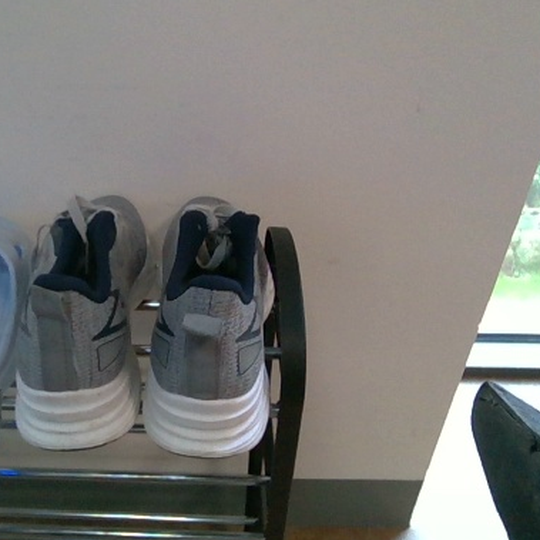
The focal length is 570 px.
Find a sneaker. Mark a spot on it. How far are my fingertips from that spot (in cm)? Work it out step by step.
Where the fingertips would meet: at (235, 396), depth ~ 10.0 cm
Sneaker: at (208, 398), depth ~ 32.7 cm
Forward = object depth - fingertip depth = 32.7 - 10.0 = 22.7 cm
Right of the fingertips ~ 0.2 cm
Down from the fingertips ~ 5.2 cm
Distance = sqrt(forward**2 + right**2 + down**2) = sqrt(22.7**2 + 0.2**2 + 5.2**2) = 23.3 cm
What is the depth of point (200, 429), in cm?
33.4
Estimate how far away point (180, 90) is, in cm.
48.5
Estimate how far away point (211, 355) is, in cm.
31.2
